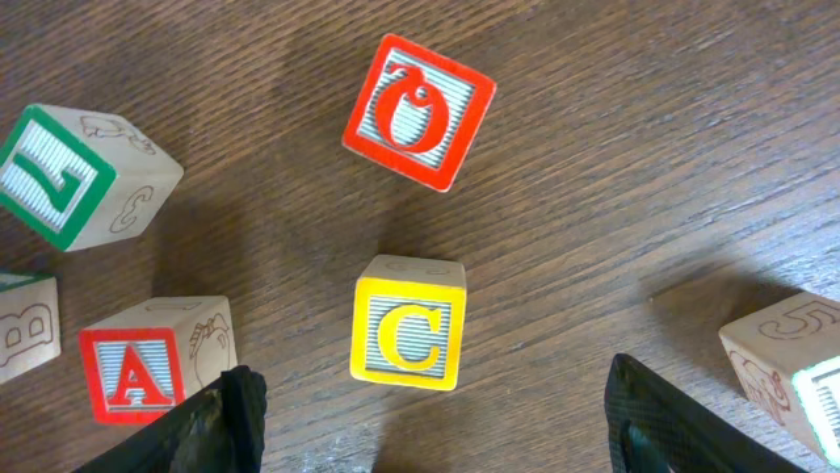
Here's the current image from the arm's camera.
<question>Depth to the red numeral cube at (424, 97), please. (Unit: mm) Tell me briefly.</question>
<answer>Approximately 105 mm.</answer>
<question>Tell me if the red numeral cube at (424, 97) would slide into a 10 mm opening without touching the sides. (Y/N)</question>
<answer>N</answer>
